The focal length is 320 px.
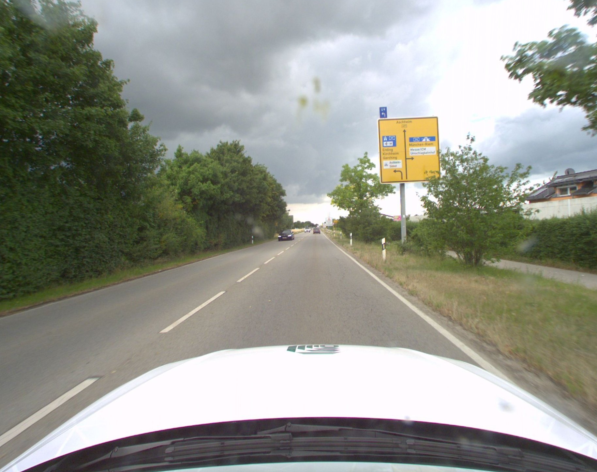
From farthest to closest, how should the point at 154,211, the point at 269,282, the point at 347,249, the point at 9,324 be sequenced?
the point at 347,249, the point at 154,211, the point at 269,282, the point at 9,324

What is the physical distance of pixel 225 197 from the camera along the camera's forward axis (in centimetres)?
2354

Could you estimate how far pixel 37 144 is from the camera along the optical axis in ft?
30.2

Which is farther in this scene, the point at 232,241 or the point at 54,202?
the point at 232,241

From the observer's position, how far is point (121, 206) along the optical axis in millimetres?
13096

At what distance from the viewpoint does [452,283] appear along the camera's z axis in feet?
23.9

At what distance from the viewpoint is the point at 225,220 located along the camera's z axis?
88.4 ft

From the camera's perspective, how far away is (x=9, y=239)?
329 inches

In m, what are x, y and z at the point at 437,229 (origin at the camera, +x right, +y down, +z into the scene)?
(4.14, -0.19, 9.29)

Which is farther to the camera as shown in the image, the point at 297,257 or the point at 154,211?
the point at 297,257

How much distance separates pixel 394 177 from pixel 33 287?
15.7m

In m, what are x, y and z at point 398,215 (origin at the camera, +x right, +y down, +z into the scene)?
(12.18, -2.49, 37.88)

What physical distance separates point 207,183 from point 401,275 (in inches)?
673

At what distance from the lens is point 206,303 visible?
6.75 meters

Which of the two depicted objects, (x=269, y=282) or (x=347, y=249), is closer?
(x=269, y=282)

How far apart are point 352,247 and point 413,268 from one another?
35.9 ft

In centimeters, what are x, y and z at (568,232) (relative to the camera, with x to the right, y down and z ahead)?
(1006, -14, 1143)

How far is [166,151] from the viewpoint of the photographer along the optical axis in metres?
13.8

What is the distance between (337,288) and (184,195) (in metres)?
17.8

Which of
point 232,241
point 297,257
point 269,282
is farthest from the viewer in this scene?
point 232,241

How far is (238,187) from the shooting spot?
2628cm

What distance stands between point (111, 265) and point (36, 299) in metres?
3.91

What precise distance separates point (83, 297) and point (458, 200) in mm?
10924
